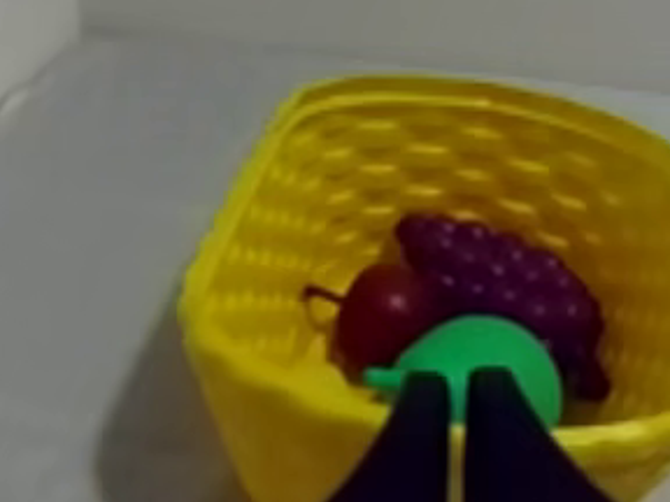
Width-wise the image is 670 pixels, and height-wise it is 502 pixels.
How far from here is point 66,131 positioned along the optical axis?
2.055 ft

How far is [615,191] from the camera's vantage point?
0.418 meters

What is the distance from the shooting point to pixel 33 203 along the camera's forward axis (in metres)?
0.549

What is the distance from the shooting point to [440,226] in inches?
17.56

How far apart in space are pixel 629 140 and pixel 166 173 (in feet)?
0.983

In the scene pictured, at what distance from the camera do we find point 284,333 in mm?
410

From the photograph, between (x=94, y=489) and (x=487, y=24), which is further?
(x=487, y=24)

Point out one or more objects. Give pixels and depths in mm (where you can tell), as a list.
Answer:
- basket (264, 421): 282 mm
- pear (482, 354)

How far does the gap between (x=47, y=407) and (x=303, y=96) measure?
192 mm

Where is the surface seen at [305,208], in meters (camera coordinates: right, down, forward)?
(-0.014, -0.021, 0.432)

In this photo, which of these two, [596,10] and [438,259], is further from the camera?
[596,10]

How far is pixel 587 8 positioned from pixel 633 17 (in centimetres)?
3.8

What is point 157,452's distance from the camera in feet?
1.270

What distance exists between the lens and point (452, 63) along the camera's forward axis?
709mm

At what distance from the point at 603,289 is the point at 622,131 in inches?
3.07

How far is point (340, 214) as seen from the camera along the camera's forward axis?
1.484ft

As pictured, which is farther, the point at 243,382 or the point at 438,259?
the point at 438,259

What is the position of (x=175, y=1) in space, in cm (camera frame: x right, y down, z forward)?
(-13.7, -20.8, 73.0)
